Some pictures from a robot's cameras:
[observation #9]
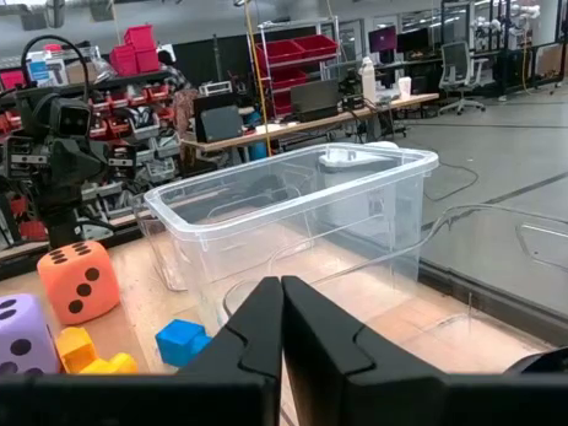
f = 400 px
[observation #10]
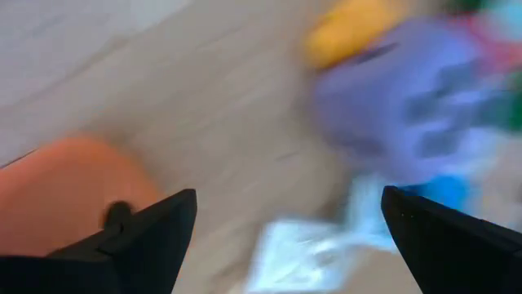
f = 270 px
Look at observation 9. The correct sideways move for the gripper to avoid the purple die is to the right.
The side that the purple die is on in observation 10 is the right.
